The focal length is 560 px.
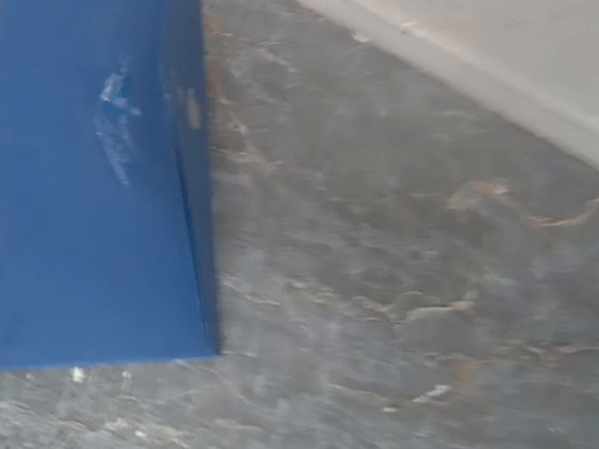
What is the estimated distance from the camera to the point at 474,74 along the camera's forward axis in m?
0.342

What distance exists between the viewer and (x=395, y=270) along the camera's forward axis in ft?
0.968

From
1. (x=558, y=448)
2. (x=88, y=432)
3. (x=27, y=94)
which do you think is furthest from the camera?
(x=558, y=448)

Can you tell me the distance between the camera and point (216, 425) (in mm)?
252

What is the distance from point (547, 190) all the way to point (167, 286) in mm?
215

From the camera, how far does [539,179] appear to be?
13.15 inches

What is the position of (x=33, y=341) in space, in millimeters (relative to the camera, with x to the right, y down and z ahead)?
(-119, 48, 237)

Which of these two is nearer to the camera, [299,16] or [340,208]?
[340,208]

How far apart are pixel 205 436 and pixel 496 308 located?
0.157 meters

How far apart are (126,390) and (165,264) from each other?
5.5cm

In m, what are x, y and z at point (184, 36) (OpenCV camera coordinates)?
(-0.065, -0.097, 0.293)

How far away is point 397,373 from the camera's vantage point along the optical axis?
282 millimetres

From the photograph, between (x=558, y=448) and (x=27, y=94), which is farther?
(x=558, y=448)

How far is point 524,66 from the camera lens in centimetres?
34.1

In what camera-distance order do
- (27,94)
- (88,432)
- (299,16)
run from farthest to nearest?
(299,16)
(27,94)
(88,432)

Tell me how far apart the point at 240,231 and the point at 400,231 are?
0.084 m

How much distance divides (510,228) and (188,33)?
0.199 metres

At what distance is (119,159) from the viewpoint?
266 mm

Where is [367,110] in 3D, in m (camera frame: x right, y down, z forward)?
(0.035, -0.060, 0.315)

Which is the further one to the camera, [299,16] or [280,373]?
[299,16]

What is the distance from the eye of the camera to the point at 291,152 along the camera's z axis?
29.6 centimetres

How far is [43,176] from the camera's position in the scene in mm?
254

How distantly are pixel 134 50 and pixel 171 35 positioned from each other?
0.84 inches
